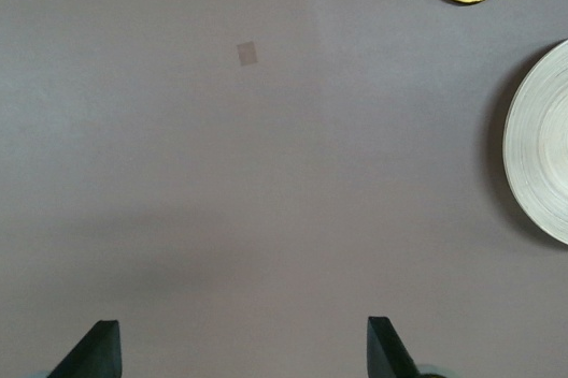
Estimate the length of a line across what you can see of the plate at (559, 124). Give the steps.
Real size ≈ 25.3 cm
Opposite edges: (558, 46), (558, 238)
Size in the image = 238 − 46 = 192 px
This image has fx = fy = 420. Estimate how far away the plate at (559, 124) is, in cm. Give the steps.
Depth = focal length × real size / size in the image = 420 × 25.3 / 192 = 55.3 cm
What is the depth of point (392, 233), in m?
0.593
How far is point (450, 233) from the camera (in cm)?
59.2
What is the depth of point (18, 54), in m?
0.578
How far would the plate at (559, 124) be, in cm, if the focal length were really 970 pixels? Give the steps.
Depth = focal length × real size / size in the image = 970 × 25.3 / 192 = 127.8 cm
